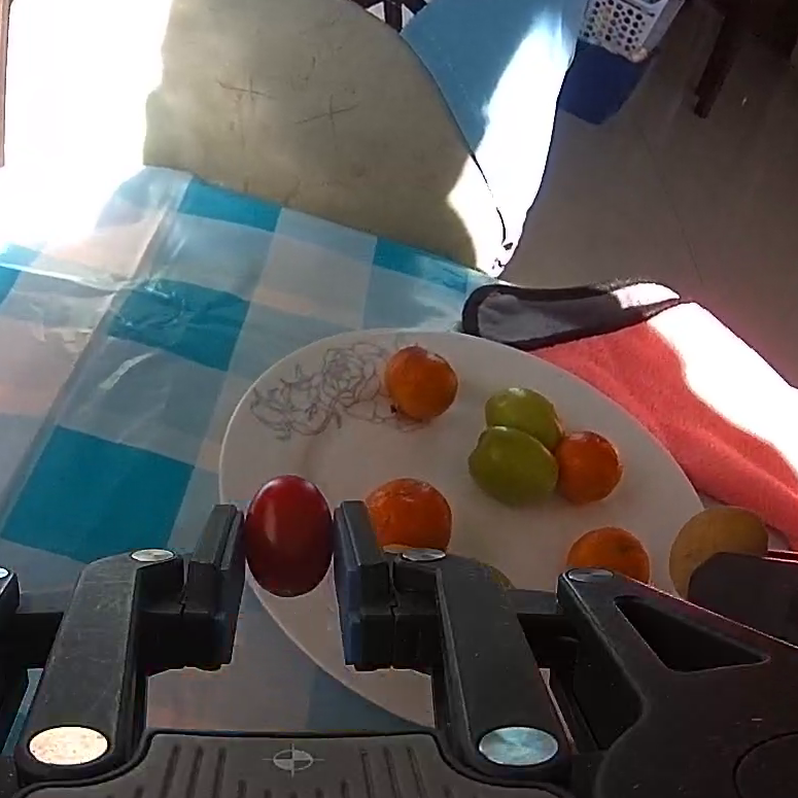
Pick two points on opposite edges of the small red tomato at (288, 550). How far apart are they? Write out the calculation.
Real size ≈ 2.3 cm
Endpoints: (288, 476), (288, 595)
Apparent size = 595 - 476 = 119 px
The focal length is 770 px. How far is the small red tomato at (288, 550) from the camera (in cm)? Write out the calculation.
Distance from the camera = focal length × real size / apparent size = 770 × 2.3 / 119 = 14.9 cm
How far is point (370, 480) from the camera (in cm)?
29.2
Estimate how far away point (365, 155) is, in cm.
41.8
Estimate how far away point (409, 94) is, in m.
0.390
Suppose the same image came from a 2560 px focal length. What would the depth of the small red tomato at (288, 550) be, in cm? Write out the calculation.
Distance from the camera = focal length × real size / apparent size = 2560 × 2.3 / 119 = 49.5 cm
